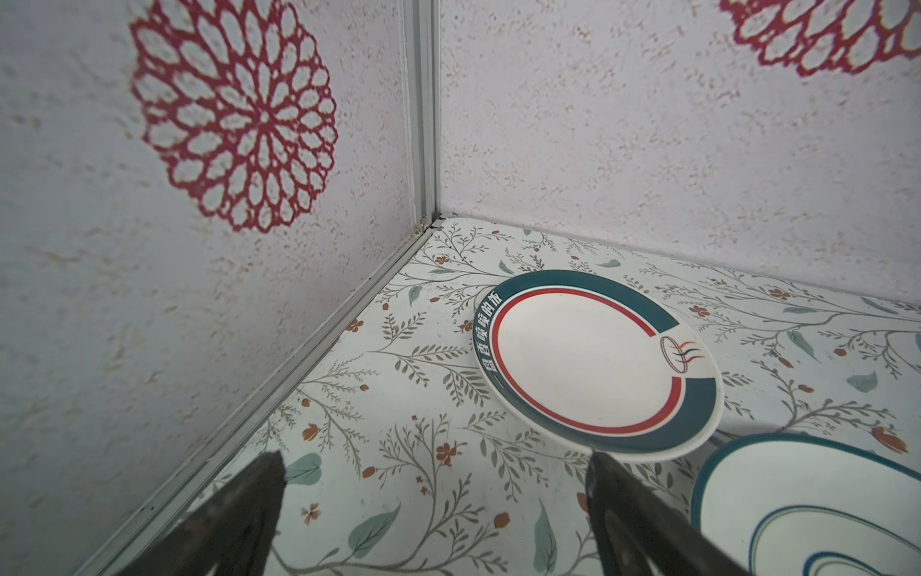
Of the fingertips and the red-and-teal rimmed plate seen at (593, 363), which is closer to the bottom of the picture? the fingertips
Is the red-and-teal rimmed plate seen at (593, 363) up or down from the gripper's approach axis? down
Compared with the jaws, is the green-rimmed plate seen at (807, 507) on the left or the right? right
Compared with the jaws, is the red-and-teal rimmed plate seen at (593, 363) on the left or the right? right
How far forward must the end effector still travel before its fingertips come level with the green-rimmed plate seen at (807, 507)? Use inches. about 1.8 in
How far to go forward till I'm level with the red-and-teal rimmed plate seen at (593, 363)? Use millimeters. about 142 mm
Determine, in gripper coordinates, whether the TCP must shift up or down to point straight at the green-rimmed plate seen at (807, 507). down
